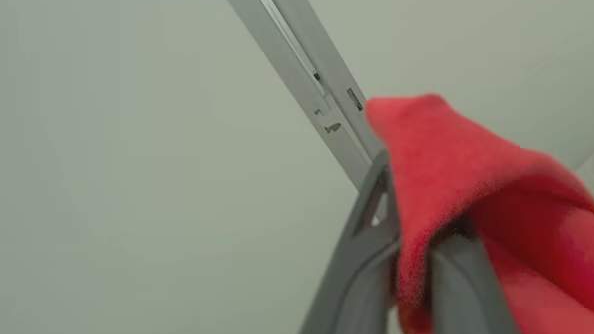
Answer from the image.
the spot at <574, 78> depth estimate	0.748 m
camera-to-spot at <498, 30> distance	0.691 m
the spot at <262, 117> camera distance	0.632 m
